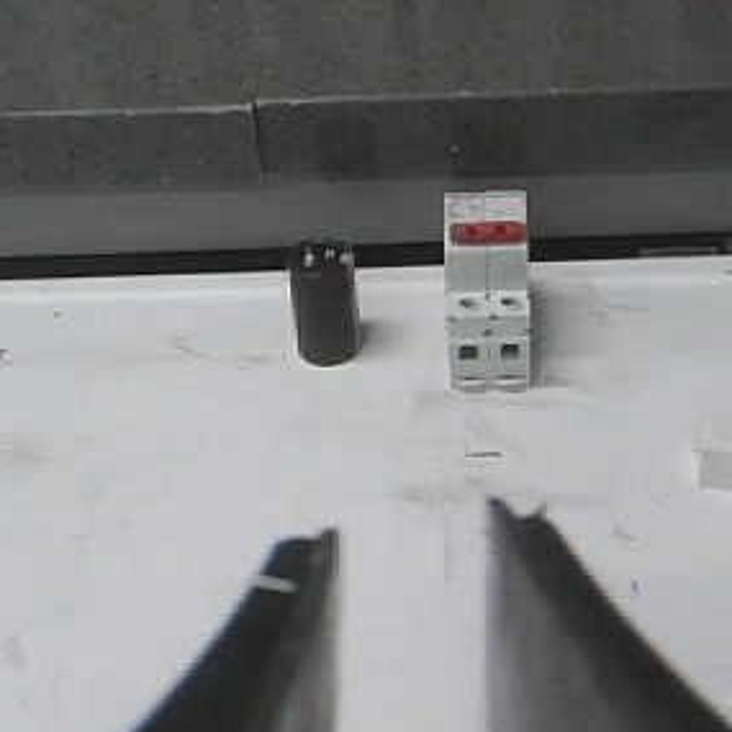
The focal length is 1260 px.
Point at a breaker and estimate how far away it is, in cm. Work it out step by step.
Location: (486, 224)
Endpoints: (488, 191), (488, 389)
Span in the image = 389 - 191 = 198 px
Physical span: about 8.5 cm
Depth = focal length * physical span / span in the image = 1260 * 8.5 / 198 = 54.1 cm
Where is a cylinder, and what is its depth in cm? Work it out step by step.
Location: (319, 263)
Endpoints: (317, 239), (329, 367)
Span in the image = sqrt((329 - 317)^2 + (367 - 239)^2) = 129 px
Physical span: about 5.9 cm
Depth = focal length * physical span / span in the image = 1260 * 5.9 / 129 = 57.6 cm
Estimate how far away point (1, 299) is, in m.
0.630
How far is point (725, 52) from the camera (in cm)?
57.9
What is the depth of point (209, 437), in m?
0.537
